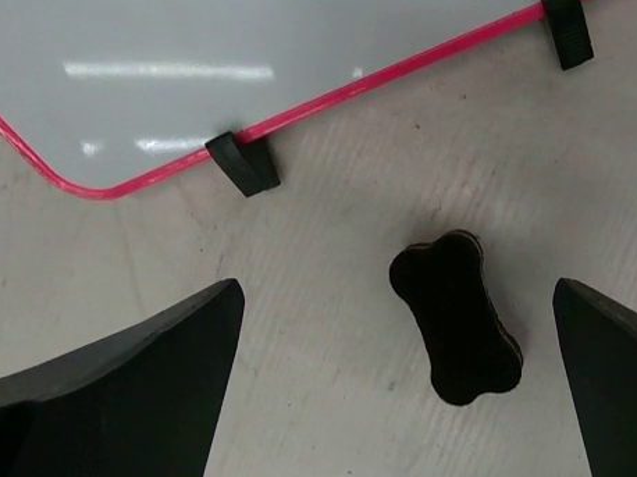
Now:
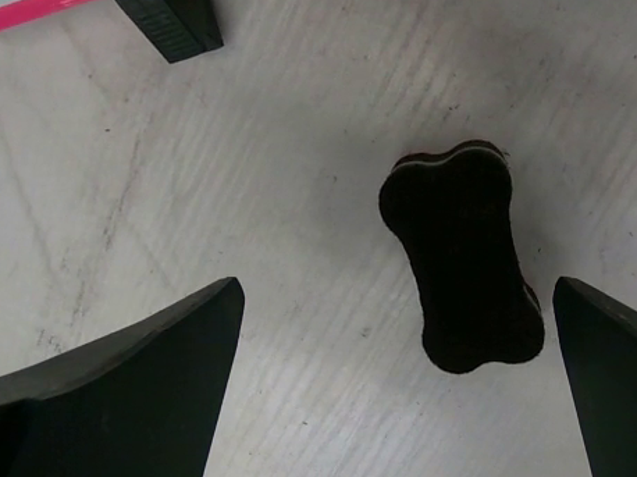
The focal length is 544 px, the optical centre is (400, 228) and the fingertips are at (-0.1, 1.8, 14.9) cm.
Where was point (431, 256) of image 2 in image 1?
[429, 312]
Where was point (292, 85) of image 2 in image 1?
[327, 206]
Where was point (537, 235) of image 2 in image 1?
[510, 295]
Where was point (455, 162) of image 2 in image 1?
[438, 243]
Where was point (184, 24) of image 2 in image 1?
[256, 171]
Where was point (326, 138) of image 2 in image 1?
[352, 241]
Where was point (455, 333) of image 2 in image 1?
[455, 371]
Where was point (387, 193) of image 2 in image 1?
[394, 270]
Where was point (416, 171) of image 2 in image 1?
[412, 253]
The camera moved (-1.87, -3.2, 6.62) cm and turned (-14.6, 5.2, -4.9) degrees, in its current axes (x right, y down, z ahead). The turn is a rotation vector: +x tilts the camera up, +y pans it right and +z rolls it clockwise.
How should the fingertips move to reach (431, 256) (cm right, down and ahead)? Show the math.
Match in image 1: (429, 312)
Lens distortion: small
With the camera's turn undone = (429, 312) rotated by (14.6, -5.2, 4.9) degrees = (378, 173)
Shift in y = 173 - 256 = -83 px
Pixels from centre = 173 - 228 = -55 px
Depth = (focal length * move down - pixels from centre * move ahead) / shift = (544 * (-3.2) - (-55) * 6.62) / (-83) = (-1740.8 - (-364.1)) / (-83) = -1376.7 / (-83) = 16.6 cm
Right of the camera = (x - centre x) * depth / focal length = (431 - 400) * 16.6 / 544 = 0.9 cm
Down from the camera = (y - centre y) * depth / focal length = (256 - 228) * 16.6 / 544 = 0.9 cm
Offset = (right, down, depth) - fingertips = (0.9, 0.9, 16.6) - (-0.1, 1.8, 14.9) = (1.0, -0.9, 1.7) cm
Between the fingers? no
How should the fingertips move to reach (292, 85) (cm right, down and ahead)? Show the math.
Match in image 1: (327, 206)
Lens distortion: small
With the camera's turn undone = (327, 206) rotated by (14.6, -5.2, 4.9) degrees = (280, 52)
Shift in y = 52 - 85 = -33 px
Pixels from centre = 52 - 228 = -176 px
Depth = (focal length * move down - pixels from centre * move ahead) / shift = (544 * (-3.2) - (-176) * 6.62) / (-33) = (-1740.8 - (-1165.12)) / (-33) = -575.68 / (-33) = 17.4 cm
Right of the camera = (x - centre x) * depth / focal length = (292 - 400) * 17.4 / 544 = -3.5 cm
Down from the camera = (y - centre y) * depth / focal length = (85 - 228) * 17.4 / 544 = -4.6 cm
Offset = (right, down, depth) - fingertips = (-3.5, -4.6, 17.4) - (-0.1, 1.8, 14.9) = (-3.4, -6.4, 2.5) cm
Between the fingers? no
